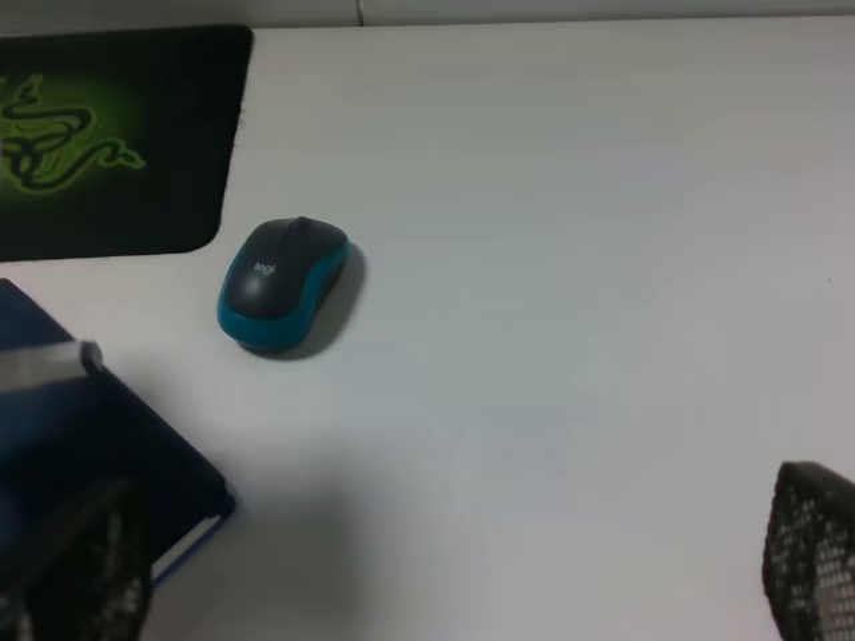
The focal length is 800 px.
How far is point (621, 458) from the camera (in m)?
0.40
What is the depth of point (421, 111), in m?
0.55
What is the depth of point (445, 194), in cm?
50.8
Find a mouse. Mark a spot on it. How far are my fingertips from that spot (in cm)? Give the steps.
Where the fingertips would meet: pixel (455, 532), depth ≈ 12.0 cm
Mouse: pixel (283, 283), depth ≈ 43.0 cm
Forward = object depth - fingertip depth = 43.0 - 12.0 = 31.0 cm
Right of the fingertips ≈ -8.0 cm
Down from the fingertips ≈ -5.3 cm
Straight-line distance = √(forward² + right² + down²) = √(31.0² + (-8.0)² + (-5.3)²) = 32.5 cm
